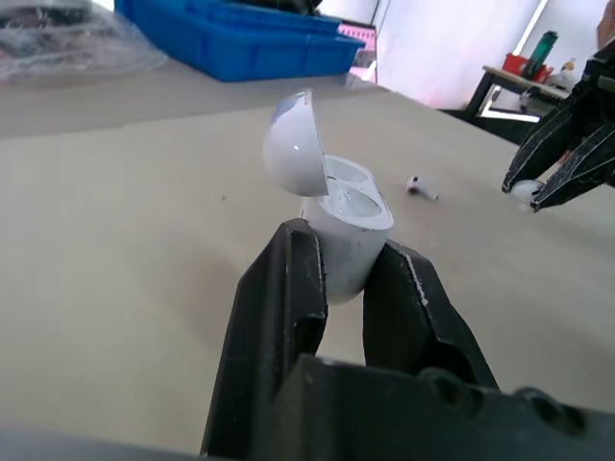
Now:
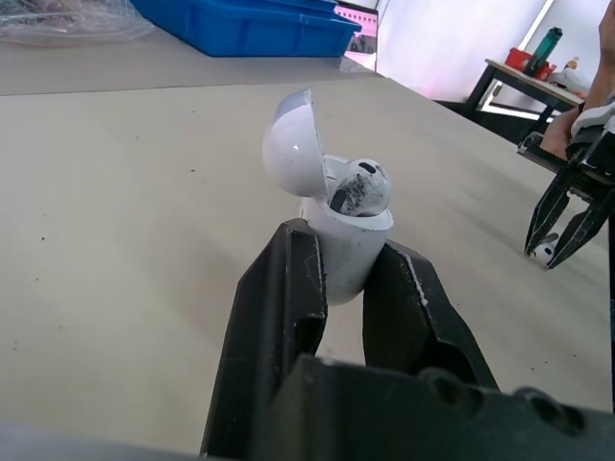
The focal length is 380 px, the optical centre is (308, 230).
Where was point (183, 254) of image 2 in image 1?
[227, 286]
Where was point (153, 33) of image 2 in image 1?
[167, 63]
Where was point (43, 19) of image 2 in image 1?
[64, 58]
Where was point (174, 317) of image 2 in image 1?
hidden
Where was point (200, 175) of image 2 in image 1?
[230, 203]
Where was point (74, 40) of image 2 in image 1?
[93, 76]
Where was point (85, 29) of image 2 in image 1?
[102, 64]
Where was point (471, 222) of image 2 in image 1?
[497, 233]
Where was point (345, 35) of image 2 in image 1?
[349, 52]
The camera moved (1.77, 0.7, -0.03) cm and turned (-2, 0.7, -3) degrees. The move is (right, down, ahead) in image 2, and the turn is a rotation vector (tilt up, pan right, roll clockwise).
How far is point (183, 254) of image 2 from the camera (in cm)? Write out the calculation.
In image 1: (227, 286)
Lens distortion: small
Without the rotation = (227, 286) rotated by (2, -0.7, 3) degrees = (220, 268)
Disparity in x = 220 - 183 = 37 px
Pixels from centre = 220 - 308 = -88 px
Depth = (focal length * move right - pixels from centre * move ahead) / disparity = (380 * 1.77 - (-88) * (-0.03)) / 37 = (672.6 - 2.64) / 37 = 669.96 / 37 = 18.1 cm
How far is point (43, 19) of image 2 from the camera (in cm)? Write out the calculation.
In image 1: (64, 58)
Lens distortion: small
Without the rotation = (64, 58) rotated by (2, -0.7, 3) degrees = (63, 27)
Disparity in x = 63 - 43 = 20 px
Pixels from centre = 63 - 308 = -245 px
Depth = (focal length * move right - pixels from centre * move ahead) / disparity = (380 * 1.77 - (-245) * (-0.03)) / 20 = (672.6 - 7.35) / 20 = 665.25 / 20 = 33.3 cm
